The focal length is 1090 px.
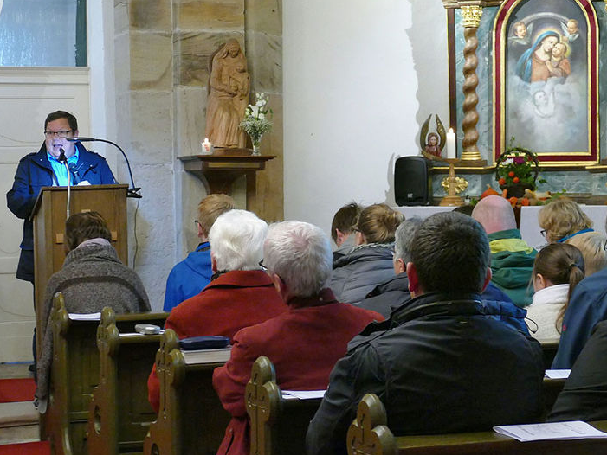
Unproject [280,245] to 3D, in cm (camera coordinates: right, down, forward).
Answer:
(-7, 5, 324)

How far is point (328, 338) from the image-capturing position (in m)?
3.13

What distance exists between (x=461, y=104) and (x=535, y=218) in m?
1.83

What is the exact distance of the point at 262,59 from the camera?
28.7ft

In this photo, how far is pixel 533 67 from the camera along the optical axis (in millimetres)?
9848

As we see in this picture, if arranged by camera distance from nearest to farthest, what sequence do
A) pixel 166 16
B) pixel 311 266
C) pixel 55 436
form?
pixel 311 266, pixel 55 436, pixel 166 16

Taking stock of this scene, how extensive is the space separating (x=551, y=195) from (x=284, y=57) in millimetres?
2638

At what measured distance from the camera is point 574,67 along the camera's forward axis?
32.0ft

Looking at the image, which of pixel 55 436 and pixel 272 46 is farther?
pixel 272 46

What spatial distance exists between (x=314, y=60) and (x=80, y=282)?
5.08 meters

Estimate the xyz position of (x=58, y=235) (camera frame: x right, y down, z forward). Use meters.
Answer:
(-1.50, 0.05, 6.69)

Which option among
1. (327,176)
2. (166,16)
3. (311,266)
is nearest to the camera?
(311,266)

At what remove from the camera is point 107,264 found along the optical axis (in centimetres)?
528

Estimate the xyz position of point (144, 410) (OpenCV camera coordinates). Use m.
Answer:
(-0.67, 0.77, 4.56)

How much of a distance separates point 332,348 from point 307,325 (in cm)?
9

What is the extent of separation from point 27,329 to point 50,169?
6.24 ft

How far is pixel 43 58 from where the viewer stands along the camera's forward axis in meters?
9.11

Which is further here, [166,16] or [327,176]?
[327,176]

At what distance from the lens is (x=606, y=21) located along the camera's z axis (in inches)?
378

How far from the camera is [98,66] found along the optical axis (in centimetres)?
903

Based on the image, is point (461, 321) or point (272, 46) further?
point (272, 46)

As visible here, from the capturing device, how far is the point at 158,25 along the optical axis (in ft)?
27.6

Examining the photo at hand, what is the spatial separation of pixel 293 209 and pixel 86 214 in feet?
14.7
